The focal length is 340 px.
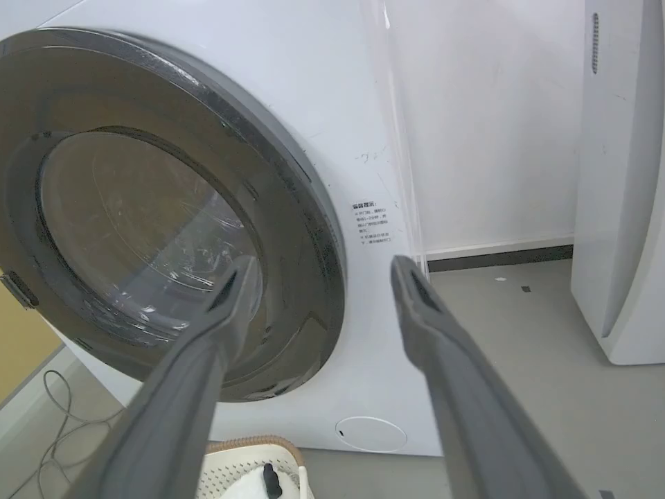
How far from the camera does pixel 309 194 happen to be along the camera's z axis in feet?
0.927

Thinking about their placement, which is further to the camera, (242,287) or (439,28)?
(439,28)

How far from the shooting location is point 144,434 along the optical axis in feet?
0.185

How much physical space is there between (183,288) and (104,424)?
2.017ft

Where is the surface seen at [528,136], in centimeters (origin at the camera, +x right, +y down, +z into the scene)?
(41.5, -24.0, 72.7)

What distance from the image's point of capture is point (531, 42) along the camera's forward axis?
63.7 cm

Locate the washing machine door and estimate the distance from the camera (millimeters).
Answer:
(146, 208), 434 millimeters

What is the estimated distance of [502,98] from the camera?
69.8cm

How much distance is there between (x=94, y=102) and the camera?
0.289m

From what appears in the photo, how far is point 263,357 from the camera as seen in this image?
1.395 ft

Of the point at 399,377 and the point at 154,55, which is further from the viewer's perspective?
the point at 399,377

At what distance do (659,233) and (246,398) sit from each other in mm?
597

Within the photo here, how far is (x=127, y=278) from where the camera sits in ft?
1.651

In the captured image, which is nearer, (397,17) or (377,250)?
(377,250)

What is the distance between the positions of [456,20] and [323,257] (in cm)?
59.9

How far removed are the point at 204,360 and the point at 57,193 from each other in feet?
1.541

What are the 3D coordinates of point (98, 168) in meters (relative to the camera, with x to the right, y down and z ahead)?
(-0.290, -0.101, 0.403)

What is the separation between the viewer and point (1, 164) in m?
0.357
